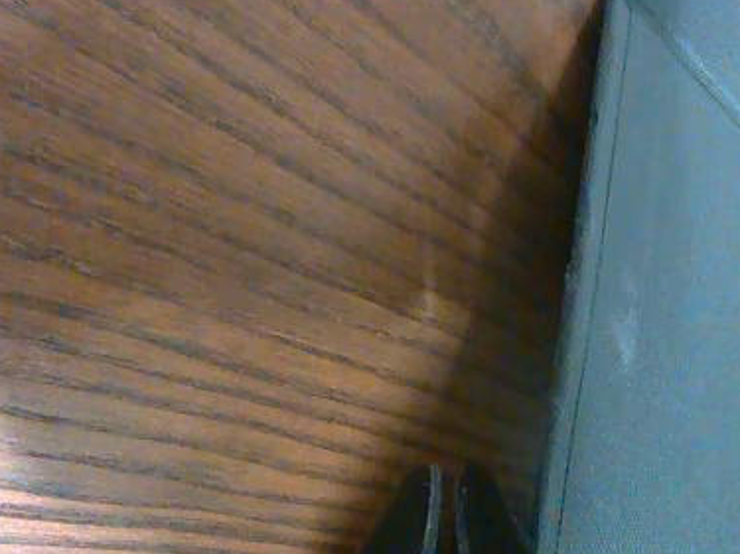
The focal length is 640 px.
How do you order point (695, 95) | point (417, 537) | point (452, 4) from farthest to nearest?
1. point (695, 95)
2. point (452, 4)
3. point (417, 537)

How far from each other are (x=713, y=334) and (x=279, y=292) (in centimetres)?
8.8

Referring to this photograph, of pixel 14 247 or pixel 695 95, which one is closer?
pixel 14 247

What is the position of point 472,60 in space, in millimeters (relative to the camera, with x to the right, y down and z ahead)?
(17, -35, 102)

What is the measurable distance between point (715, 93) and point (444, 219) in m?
0.066

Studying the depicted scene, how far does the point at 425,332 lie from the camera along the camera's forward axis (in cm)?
12.1

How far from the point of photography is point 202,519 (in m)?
0.114

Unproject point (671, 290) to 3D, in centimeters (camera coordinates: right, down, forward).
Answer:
(5.7, 0.3, 11.5)

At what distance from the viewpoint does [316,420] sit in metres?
0.117

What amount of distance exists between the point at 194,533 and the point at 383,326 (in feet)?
0.158

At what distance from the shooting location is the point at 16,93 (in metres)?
0.077

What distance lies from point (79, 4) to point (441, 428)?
98 mm

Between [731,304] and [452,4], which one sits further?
[731,304]

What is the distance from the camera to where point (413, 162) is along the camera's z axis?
4.12 inches

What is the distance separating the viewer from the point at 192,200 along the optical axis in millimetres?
91

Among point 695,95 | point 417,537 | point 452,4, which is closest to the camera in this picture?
point 417,537

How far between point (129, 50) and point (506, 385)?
0.097m

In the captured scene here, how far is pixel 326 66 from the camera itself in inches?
3.60

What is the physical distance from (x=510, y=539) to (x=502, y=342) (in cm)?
6.7

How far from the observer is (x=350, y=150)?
9.8 cm

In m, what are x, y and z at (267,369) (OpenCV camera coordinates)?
(-0.016, 0.015, 0.108)

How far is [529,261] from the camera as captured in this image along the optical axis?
0.126 meters
